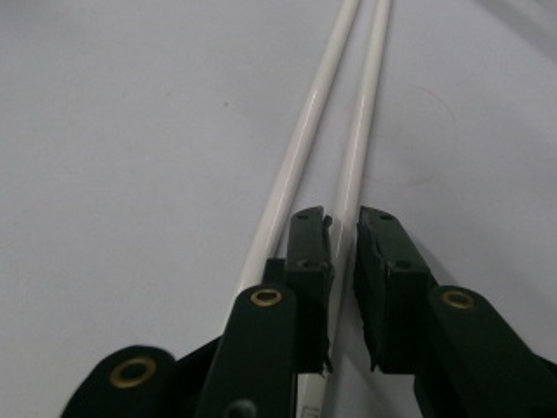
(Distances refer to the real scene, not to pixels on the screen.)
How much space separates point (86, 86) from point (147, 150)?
0.040 m

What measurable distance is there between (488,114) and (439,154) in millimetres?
23

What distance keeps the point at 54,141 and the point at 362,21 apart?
12.1 cm

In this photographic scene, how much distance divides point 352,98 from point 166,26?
80mm

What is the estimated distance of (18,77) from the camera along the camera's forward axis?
0.151m

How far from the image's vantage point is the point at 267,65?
0.455ft

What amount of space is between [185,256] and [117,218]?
0.027 metres

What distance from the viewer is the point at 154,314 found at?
114mm

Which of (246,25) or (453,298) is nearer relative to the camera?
(453,298)

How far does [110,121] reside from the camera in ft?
0.456

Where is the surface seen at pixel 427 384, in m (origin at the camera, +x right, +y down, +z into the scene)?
(0.025, 0.030, 0.063)

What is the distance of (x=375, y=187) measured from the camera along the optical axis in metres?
0.118

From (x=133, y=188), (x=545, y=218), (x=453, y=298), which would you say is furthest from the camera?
(x=133, y=188)

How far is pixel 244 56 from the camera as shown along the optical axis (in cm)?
14.1

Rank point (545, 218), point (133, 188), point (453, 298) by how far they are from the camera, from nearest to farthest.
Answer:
point (453, 298) < point (545, 218) < point (133, 188)

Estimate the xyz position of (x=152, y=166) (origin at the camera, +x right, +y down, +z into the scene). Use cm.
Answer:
(-4.2, -1.4, 13.1)

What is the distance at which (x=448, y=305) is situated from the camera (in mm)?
64

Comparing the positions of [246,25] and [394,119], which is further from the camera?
[246,25]

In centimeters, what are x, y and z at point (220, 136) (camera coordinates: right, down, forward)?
(-2.0, -2.5, 13.1)

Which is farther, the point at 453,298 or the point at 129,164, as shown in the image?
the point at 129,164

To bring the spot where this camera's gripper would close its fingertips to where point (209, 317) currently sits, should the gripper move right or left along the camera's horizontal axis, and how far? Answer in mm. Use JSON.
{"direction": "left", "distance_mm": 36}

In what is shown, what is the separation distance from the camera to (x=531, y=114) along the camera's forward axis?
0.390 ft

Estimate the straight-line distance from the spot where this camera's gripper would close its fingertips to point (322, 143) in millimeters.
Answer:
33

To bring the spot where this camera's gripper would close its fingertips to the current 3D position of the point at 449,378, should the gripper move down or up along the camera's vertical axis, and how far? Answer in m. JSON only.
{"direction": "down", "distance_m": 0.016}

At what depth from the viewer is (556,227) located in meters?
0.106

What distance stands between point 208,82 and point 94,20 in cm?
6.0

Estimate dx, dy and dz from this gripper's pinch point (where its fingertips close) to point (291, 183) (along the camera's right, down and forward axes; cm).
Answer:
(-1.2, -1.7, 1.0)
